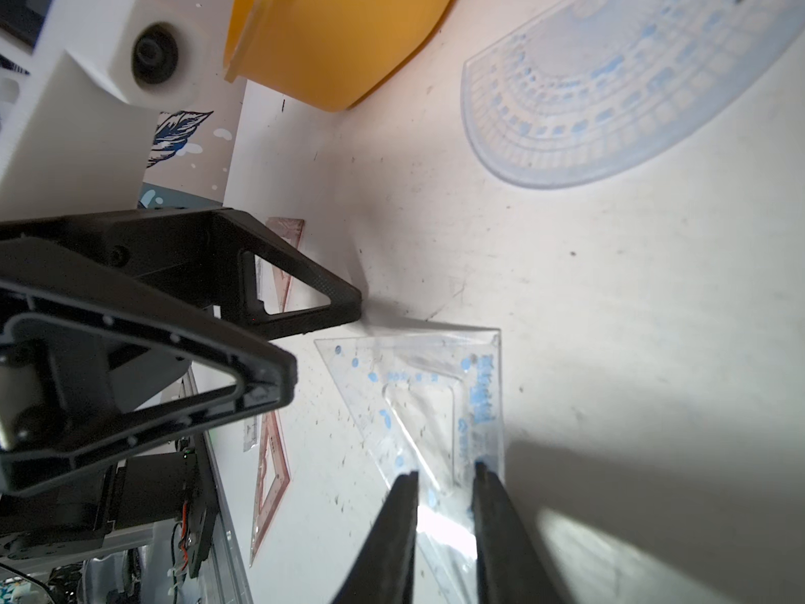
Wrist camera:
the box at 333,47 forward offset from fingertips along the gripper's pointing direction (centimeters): 12.4
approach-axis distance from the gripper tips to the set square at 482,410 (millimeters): 17
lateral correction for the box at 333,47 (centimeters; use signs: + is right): -5.1
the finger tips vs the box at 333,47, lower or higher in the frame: lower
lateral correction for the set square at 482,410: right
